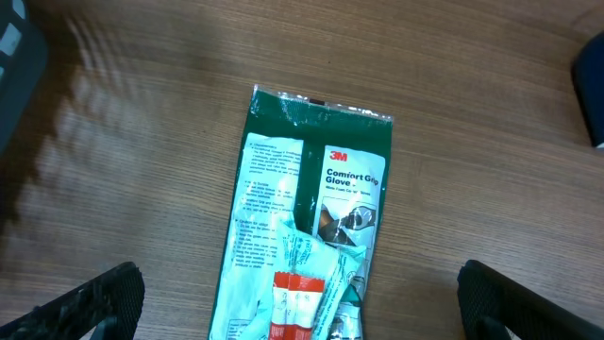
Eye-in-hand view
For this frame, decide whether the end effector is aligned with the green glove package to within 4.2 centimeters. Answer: no
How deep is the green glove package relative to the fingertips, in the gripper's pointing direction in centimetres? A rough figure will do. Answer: 16 centimeters
